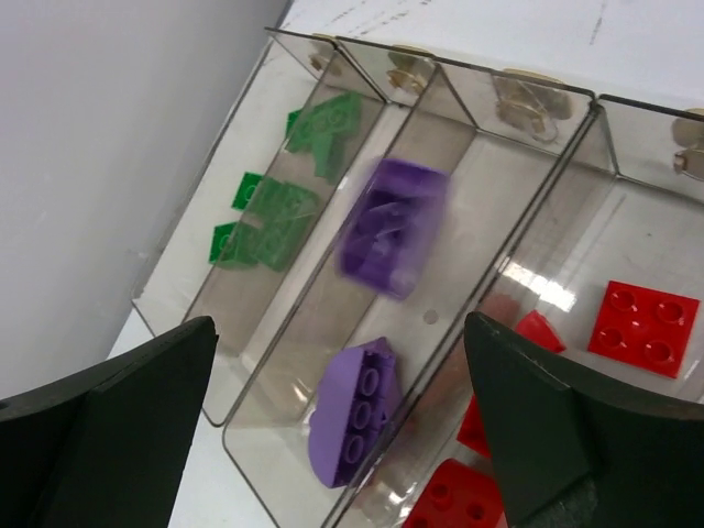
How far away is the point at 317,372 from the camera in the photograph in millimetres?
267

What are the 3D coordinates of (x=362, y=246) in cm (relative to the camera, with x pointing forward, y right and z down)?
(21.8, 0.4, -1.0)

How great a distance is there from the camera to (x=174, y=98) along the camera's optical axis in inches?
18.99

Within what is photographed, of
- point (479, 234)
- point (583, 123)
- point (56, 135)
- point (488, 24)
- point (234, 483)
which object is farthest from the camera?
point (56, 135)

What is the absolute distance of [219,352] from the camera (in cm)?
31.2

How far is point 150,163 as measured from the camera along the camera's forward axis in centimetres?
48.9

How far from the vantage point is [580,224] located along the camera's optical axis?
0.696ft

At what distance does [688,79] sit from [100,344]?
600 millimetres

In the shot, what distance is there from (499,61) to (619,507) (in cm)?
26.2

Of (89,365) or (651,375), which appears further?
(89,365)

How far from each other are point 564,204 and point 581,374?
11.7 centimetres

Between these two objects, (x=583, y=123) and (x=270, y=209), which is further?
(x=270, y=209)

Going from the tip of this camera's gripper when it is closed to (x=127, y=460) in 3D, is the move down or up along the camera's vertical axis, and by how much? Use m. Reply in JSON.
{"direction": "down", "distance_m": 0.022}

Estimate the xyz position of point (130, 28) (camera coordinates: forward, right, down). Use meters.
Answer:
(0.426, -0.222, -0.237)

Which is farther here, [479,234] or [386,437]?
[479,234]

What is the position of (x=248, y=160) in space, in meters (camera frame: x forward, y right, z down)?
(0.392, -0.096, -0.097)

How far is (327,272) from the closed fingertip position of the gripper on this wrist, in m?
0.080

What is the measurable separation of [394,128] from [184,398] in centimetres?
23.4

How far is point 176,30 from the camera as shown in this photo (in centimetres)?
45.8

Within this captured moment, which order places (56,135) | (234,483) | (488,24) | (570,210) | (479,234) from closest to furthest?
(570,210) → (479,234) → (488,24) → (234,483) → (56,135)

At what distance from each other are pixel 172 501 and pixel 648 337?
0.175 metres

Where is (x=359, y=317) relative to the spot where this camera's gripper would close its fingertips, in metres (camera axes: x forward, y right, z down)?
(0.120, 0.008, 0.012)

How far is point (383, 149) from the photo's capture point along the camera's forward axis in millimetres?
300

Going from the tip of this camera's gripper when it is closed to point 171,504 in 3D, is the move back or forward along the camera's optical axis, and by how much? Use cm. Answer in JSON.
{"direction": "back", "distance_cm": 3.6}

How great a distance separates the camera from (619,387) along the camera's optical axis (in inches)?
3.22

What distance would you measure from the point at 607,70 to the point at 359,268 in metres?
0.166

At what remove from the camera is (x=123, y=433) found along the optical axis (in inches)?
3.55
